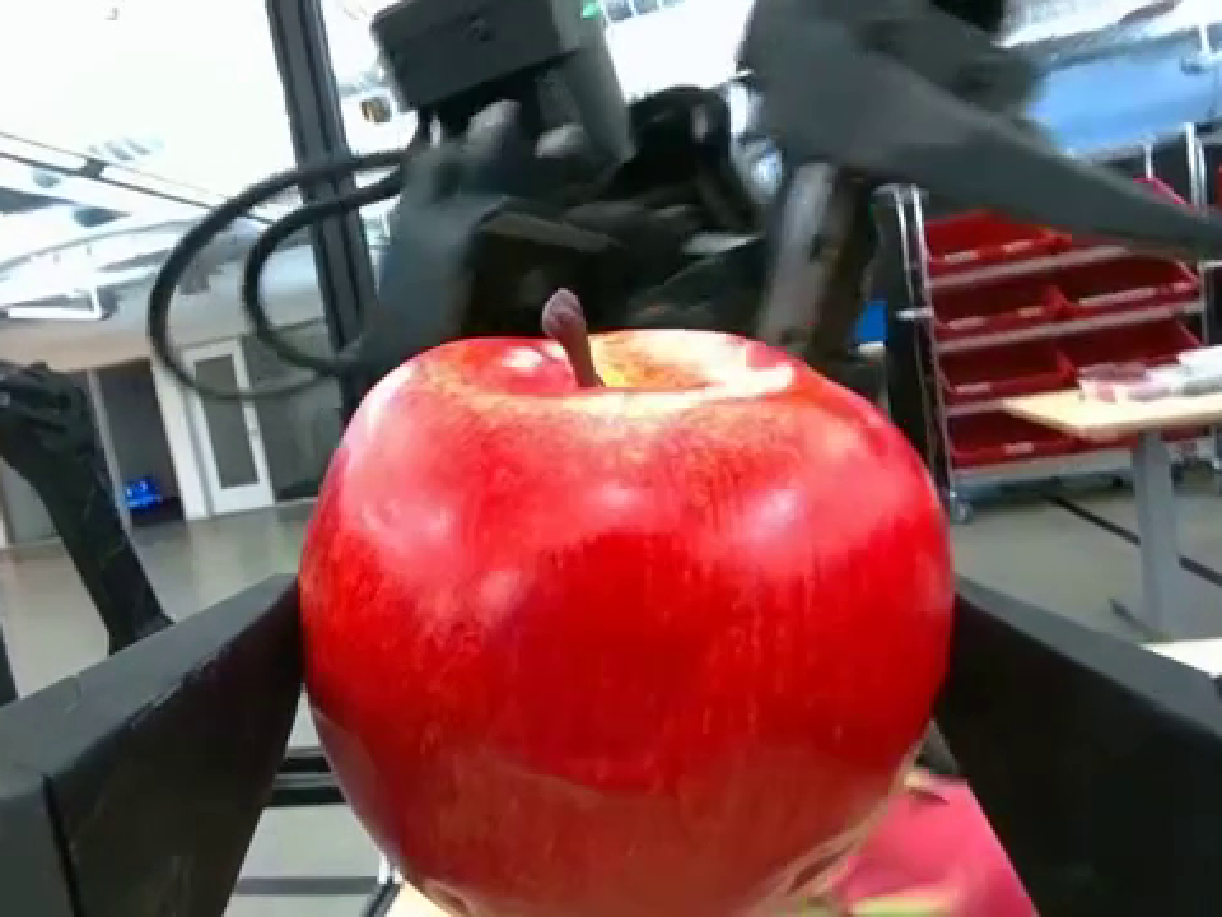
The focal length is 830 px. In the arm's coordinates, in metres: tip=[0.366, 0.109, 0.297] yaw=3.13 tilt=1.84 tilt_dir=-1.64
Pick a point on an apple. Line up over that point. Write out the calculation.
Apple: at (627, 559)
Where the gripper would land: (605, 603)
Offset right in the image ~ 0.001 m
Offset up in the image ~ -0.032 m (measured in the arm's xy plane; from this camera angle, the point appears above the landing spot)
Image right, in the arm's axes = (cos(yaw), sin(yaw)) = (cos(3.13), sin(3.13)) = (-1.000, 0.012)
Image up, in the arm's axes = (-sin(yaw), cos(yaw)) = (-0.012, -1.000)
Move = offset right * image right + offset up * image up = 0.001 * (-1.000, 0.012) + (-0.032) * (-0.012, -1.000) = (-0.001, 0.032) m
Target = tip + move = (0.366, 0.109) + (-0.001, 0.032) = (0.365, 0.141) m
Length of the move = sqrt((-0.001)**2 + 0.032**2) = 0.032 m
Lined up to begin with (within 0.02 m)? 0.032 >= 0.02, so no
